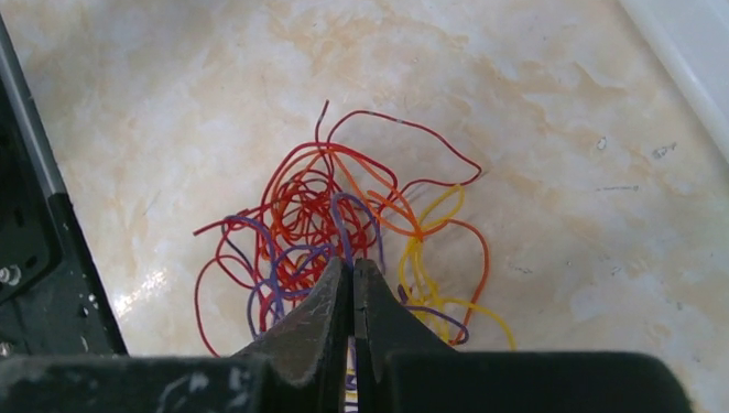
> How much farther than the surface at (409, 6) is the black base rail seen at (22, 254) from the camera?
A) 6.1 cm
B) 11.2 cm
C) 37.2 cm
D) 20.4 cm
A)
> distance camera the surface at (15, 304)
A) 52.5 cm
B) 32.5 cm
B)
> Which object lies further away from the lens, the surface at (605, 170) or the surface at (390, 173)?
A) the surface at (390, 173)
B) the surface at (605, 170)
A)
> Depth to the surface at (137, 224), please.
A) 30.6 cm
B) 44.5 cm
A)
> distance camera the surface at (565, 102)
A) 22.6 cm
B) 11.7 cm
A)
> what is distance between the black base rail seen at (22, 254) and the surface at (605, 170)
A) 18.9 cm
B) 130.3 cm
C) 68.5 cm
D) 36.0 cm
D)
